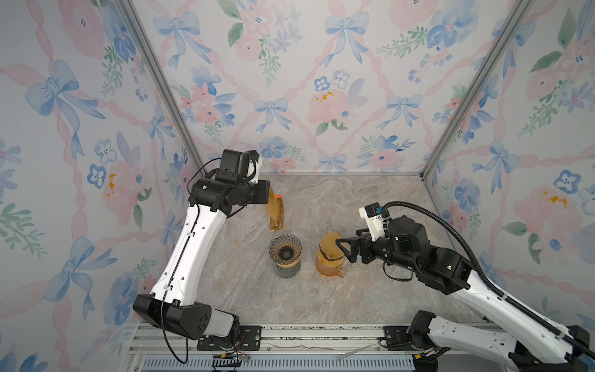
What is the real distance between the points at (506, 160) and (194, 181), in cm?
132.5
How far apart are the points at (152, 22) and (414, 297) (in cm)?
130.8
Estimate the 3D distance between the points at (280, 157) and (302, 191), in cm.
21.2
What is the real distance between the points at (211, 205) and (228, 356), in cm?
55.9
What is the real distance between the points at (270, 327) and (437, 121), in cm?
110.4
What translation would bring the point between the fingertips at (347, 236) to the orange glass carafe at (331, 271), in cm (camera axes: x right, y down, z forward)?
-1.7, 17.4, 22.6
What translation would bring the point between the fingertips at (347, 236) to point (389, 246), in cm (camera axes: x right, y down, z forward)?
7.5, 0.5, -12.5
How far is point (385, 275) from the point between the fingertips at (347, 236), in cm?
15.0
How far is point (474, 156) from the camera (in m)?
0.943
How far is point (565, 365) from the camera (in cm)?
38.3
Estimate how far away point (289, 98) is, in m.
0.970
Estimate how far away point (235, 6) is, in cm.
74.0
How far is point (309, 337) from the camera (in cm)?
77.1
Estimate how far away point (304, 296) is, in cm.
84.7
